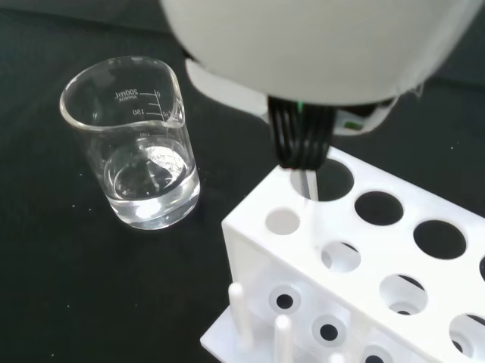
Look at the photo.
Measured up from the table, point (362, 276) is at 9.2 cm.
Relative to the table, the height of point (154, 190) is 3.7 cm.
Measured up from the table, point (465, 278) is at 9.2 cm.
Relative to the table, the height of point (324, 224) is 9.2 cm.
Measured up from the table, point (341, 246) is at 8.6 cm.
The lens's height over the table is 26.4 cm.
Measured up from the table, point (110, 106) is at 6.9 cm.
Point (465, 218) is 9.0 cm above the table.
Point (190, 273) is 0.0 cm above the table.
